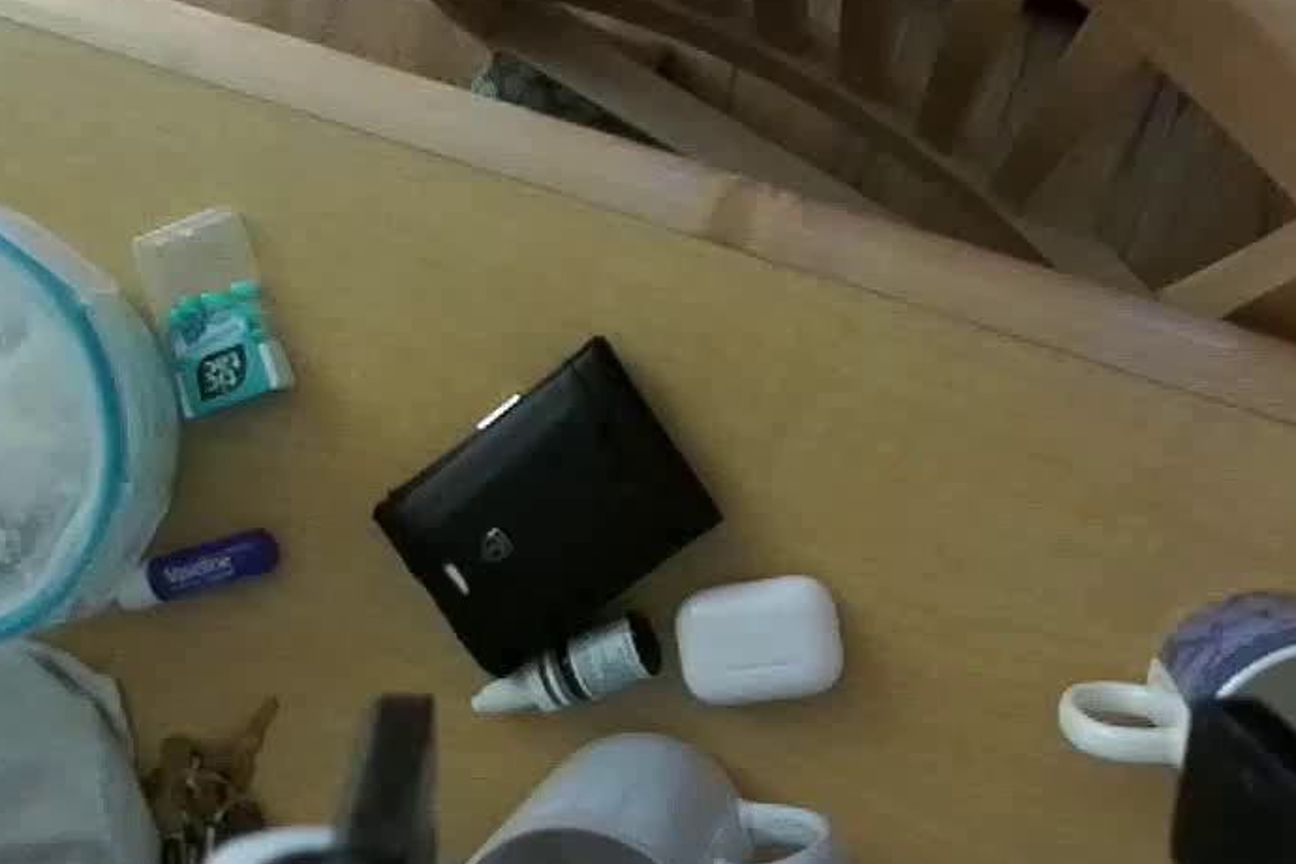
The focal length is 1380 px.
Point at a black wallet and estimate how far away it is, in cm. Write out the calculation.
Location: (560, 500)
Edge pixels: (432, 598), (664, 428)
Span in pixels = sqrt((664 - 432)^2 + (598 - 428)^2) = 288 px
Real span ≈ 10.7 cm
Depth = focal length * real span / span in pixels = 1380 * 10.7 / 288 = 51.3 cm
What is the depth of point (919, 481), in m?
0.499
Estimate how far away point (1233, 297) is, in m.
0.471
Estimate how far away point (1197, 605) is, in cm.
48.4
